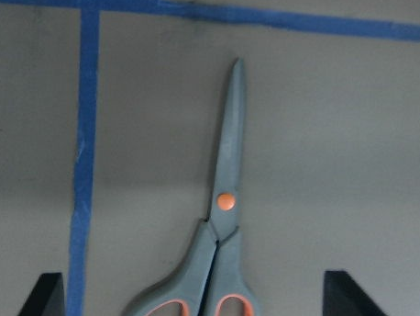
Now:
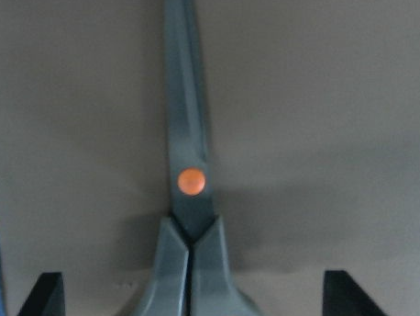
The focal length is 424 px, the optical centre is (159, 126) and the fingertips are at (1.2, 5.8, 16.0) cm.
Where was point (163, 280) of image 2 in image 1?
[195, 264]
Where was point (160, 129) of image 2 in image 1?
[211, 164]
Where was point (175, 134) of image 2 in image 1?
[220, 169]
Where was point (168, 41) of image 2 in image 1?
[227, 113]
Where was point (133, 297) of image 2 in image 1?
[172, 271]
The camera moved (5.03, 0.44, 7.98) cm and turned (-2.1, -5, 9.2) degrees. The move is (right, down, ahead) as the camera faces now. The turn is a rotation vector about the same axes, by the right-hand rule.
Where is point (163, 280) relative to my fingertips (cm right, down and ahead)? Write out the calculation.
Match in image 1: (195, 264)
Lens distortion: small
Corrected for the turn = (195, 264) rotated by (2.1, 5, -9.2) degrees = (252, 238)
Disparity in x = 252 − 163 = 89 px
Pixels from centre = 252 − 159 = 93 px
Depth = (focal length × move right − pixels from centre × move ahead) / disparity = (424 × 5.03 − 93 × 7.98) / 89 = (2132.72 − 742.14) / 89 = 1390.58 / 89 = 15.6 cm
Right of the camera = (x − centre x) × depth / focal length = (163 − 159) × 15.6 / 424 = 0.1 cm
Down from the camera = (y − centre y) × depth / focal length = (280 − 126) × 15.6 / 424 = 5.7 cm
From the fingertips = (right, down, depth) − fingertips = (0.1, 5.7, 15.6) − (1.2, 5.8, 16.0) = (-1.1, -0.1, -0.4) cm
Between the fingers? yes
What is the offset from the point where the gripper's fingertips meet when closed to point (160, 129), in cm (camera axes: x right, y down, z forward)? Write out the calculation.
Match in image 1: (211, 164)
Lens distortion: small
Corrected for the turn = (211, 164) rotated by (2.1, 5, -9.2) degrees = (253, 137)
Disparity in x = 253 − 160 = 93 px
Pixels from centre = 253 − 159 = 94 px
Depth = (focal length × move right − pixels from centre × move ahead) / disparity = (424 × 5.03 − 94 × 7.98) / 93 = (2132.72 − 750.12) / 93 = 1382.6 / 93 = 14.9 cm
Right of the camera = (x − centre x) × depth / focal length = (160 − 159) × 14.9 / 424 = 0.0 cm
Down from the camera = (y − centre y) × depth / focal length = (129 − 126) × 14.9 / 424 = 0.1 cm
From the fingertips = (right, down, depth) − fingertips = (0.0, 0.1, 14.9) − (1.2, 5.8, 16.0) = (-1.2, -5.7, -1.1) cm
Between the fingers? no
